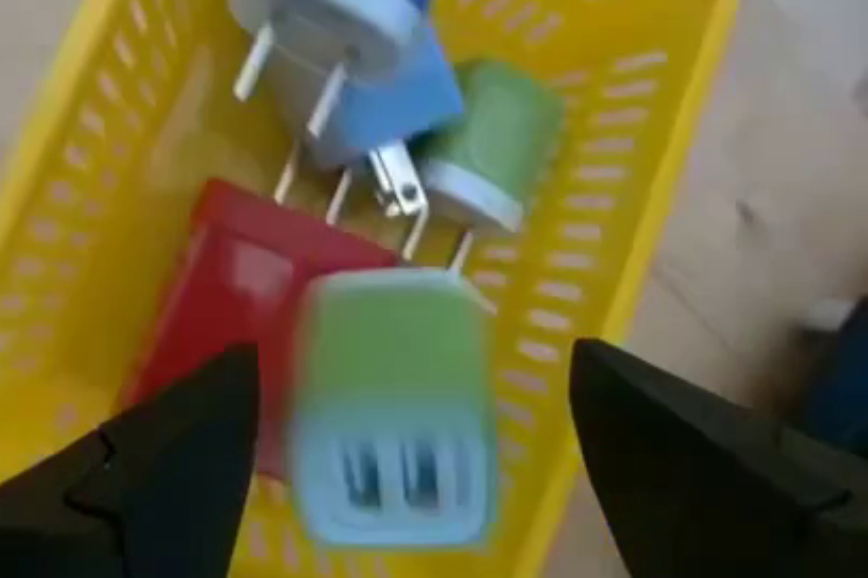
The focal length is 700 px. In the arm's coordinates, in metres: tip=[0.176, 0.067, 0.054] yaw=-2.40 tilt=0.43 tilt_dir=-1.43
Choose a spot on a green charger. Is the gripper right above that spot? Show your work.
Green charger: pixel (402, 412)
Spot straight below the gripper: (424, 369)
Error right in the picture ≈ -0.004 m
Error up in the picture ≈ -0.006 m
Picture right, in the arm's axes = (cos(yaw), sin(yaw)) = (cos(-2.40), sin(-2.40)) = (-0.737, -0.675)
Picture up, in the arm's axes = (-sin(yaw), cos(yaw)) = (0.675, -0.737)
Move = error right * picture right + error up * picture up = -0.004 * (-0.737, -0.675) + (-0.006) * (0.675, -0.737) = (-0.001, 0.007) m
Goal = tip + move = (0.176, 0.067) + (-0.001, 0.007) = (0.175, 0.074) m
Length of the move = sqrt((-0.001)^2 + 0.007^2) = 0.007 m
Lined up (within 0.02 m)? 0.007 < 0.02, so yes
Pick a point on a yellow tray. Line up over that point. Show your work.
Yellow tray: pixel (628, 3)
Spot straight below the gripper: (424, 369)
Error right in the picture ≈ 0.060 m
Error up in the picture ≈ 0.075 m
Picture right, in the arm's axes = (cos(yaw), sin(yaw)) = (cos(-2.40), sin(-2.40)) = (-0.737, -0.675)
Picture up, in the arm's axes = (-sin(yaw), cos(yaw)) = (0.675, -0.737)
Move = error right * picture right + error up * picture up = 0.060 * (-0.737, -0.675) + 0.075 * (0.675, -0.737) = (0.006, -0.096) m
Goal = tip + move = (0.176, 0.067) + (0.006, -0.096) = (0.182, -0.029) m
Length of the move = sqrt(0.006^2 + (-0.096)^2) = 0.096 m
Already lined up (within 0.02 m)? 0.096 >= 0.02, so no
